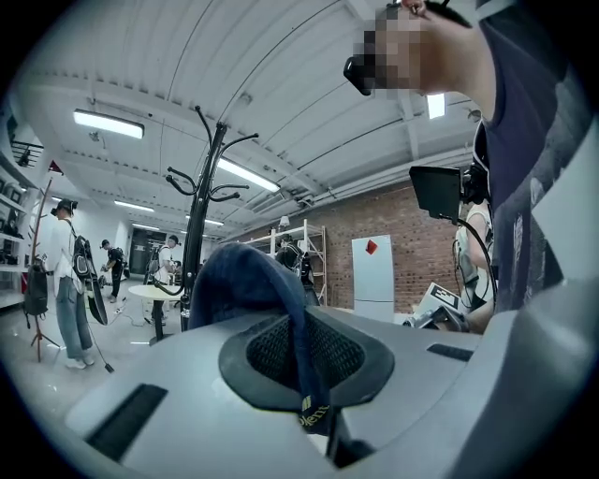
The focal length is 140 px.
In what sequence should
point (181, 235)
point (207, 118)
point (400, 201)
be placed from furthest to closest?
point (181, 235)
point (400, 201)
point (207, 118)

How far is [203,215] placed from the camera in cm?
43.4

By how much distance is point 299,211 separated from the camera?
11.890ft

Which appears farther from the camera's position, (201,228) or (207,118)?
(207,118)

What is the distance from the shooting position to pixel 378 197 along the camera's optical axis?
238.8cm

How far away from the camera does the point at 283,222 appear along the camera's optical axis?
3.132 m

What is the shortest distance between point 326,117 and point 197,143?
1.924 metres

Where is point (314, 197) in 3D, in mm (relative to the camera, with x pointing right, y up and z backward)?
(303, 838, -2916)

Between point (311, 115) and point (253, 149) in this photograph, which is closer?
point (311, 115)

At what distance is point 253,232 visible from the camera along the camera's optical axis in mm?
4939

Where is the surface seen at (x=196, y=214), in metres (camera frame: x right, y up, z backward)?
(-0.344, 0.076, -0.406)

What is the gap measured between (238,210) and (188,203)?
1.527m

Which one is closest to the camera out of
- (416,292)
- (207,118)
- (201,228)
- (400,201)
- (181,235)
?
(201,228)

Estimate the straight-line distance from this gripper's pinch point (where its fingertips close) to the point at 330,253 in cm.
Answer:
292.1

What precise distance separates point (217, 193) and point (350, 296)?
3792 mm

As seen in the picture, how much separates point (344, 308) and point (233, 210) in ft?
13.295

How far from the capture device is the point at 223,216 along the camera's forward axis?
4.543 meters

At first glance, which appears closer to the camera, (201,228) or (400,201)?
(201,228)

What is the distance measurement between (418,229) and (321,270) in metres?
1.995

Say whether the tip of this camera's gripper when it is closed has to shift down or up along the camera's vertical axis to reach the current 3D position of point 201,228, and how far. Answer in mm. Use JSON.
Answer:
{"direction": "up", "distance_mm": 83}

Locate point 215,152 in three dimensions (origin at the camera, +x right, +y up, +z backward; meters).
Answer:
(-0.340, 0.347, -0.473)

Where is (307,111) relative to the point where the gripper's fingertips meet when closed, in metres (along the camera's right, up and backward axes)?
(0.087, 1.593, -1.282)

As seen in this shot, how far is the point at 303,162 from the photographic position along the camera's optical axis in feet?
7.620

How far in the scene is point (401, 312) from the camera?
1856 mm

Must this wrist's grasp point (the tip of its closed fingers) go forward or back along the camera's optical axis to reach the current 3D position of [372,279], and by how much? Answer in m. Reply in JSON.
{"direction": "forward", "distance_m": 1.610}

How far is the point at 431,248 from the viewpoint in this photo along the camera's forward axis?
67.16 inches

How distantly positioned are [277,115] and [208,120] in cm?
90.5
